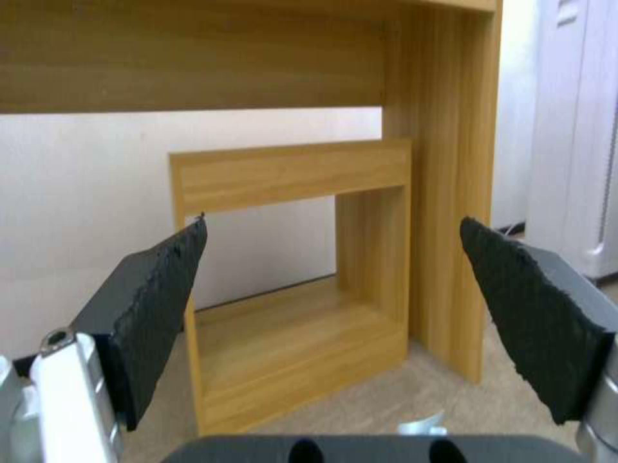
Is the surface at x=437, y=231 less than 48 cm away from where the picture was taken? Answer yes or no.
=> no
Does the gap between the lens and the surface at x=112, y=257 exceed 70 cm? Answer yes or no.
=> yes
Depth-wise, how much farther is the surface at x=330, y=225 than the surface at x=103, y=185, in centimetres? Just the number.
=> 35.3
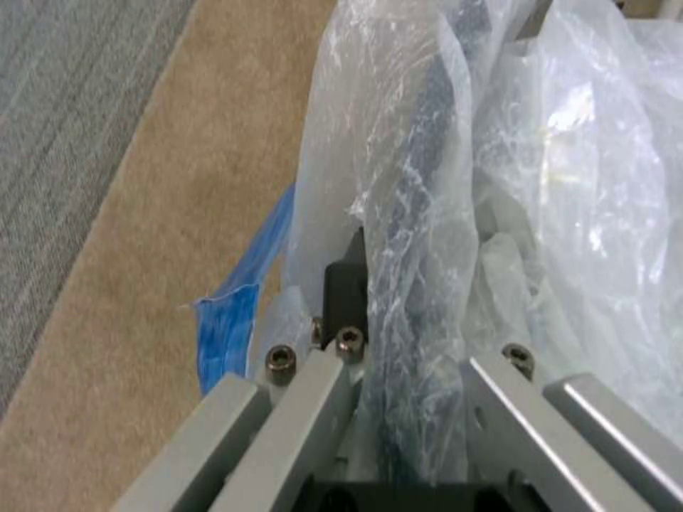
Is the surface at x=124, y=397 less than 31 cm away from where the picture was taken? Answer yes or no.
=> no
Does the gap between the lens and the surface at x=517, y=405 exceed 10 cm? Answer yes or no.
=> no
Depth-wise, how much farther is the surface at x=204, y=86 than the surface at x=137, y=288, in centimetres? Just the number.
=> 7.6
